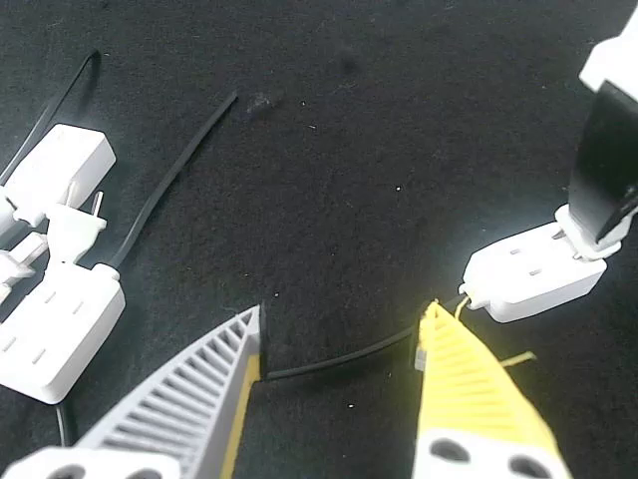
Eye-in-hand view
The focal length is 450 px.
**In this image, is the socket at [534, 270] over 12 centimeters away from the camera?
Options: No | Yes**
Yes

**What's the camera depth reading for the surface at [564, 257]?
Options: 28 centimeters | 18 centimeters**
18 centimeters

**depth of the surface at [126, 198] relative to the surface at [506, 267], how much more
Options: 5 centimeters | 2 centimeters**
5 centimeters

